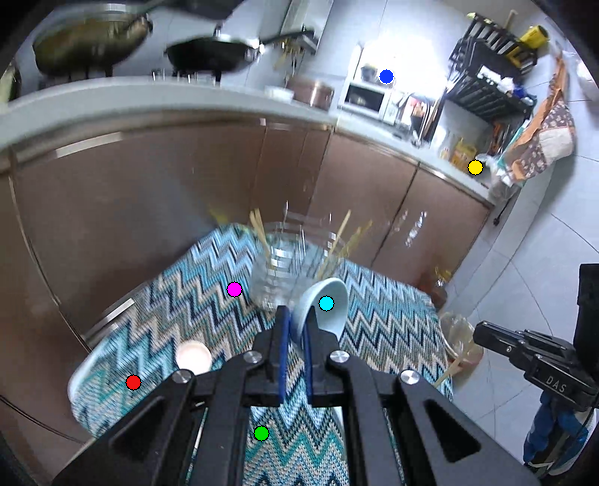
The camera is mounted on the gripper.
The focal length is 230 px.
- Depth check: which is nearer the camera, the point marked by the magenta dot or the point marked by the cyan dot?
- The point marked by the cyan dot.
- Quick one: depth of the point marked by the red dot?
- About 0.211m.
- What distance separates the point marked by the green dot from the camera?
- About 0.218m.
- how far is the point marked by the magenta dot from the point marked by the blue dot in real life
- About 1.621m.
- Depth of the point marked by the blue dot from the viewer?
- About 1.128m.
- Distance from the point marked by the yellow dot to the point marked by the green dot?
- About 1.671m.
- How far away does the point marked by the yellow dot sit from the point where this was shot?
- About 1.080m.
